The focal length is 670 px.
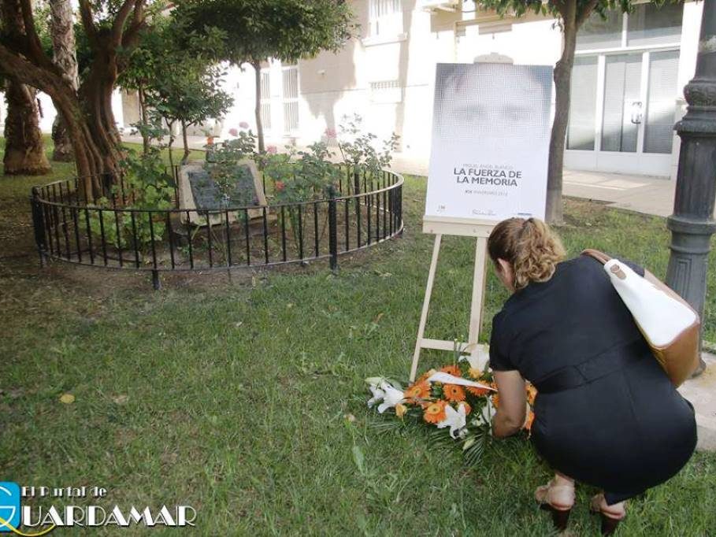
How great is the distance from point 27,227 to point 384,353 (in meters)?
6.25

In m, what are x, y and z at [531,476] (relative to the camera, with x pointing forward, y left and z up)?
(3.08, -0.79, -0.95)

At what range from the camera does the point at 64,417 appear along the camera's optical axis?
12.2 feet

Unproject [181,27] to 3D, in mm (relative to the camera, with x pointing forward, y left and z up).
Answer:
(9152, 2385, 3253)

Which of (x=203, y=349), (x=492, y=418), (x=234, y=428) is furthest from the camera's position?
(x=203, y=349)

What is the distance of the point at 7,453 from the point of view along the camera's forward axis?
11.1ft

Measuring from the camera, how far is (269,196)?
8.10 metres

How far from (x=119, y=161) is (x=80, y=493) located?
21.6 feet

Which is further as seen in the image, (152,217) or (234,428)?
(152,217)

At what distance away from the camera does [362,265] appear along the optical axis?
21.6 ft

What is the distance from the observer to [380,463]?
3.22m

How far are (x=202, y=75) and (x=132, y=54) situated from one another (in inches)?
48.7

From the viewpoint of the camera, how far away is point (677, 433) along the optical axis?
240cm

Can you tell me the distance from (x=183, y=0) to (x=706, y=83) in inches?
309

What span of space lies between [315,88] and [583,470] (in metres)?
21.1

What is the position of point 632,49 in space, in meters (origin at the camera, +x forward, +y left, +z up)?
(12.87, -5.25, 4.20)

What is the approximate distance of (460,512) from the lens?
2.87m

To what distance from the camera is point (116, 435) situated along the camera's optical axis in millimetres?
3522

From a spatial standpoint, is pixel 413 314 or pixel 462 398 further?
pixel 413 314

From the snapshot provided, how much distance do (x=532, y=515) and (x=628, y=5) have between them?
6170 millimetres

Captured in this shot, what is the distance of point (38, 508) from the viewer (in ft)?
9.75

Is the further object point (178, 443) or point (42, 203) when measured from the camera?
point (42, 203)

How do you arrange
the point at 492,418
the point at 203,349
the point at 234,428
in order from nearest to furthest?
the point at 492,418 → the point at 234,428 → the point at 203,349
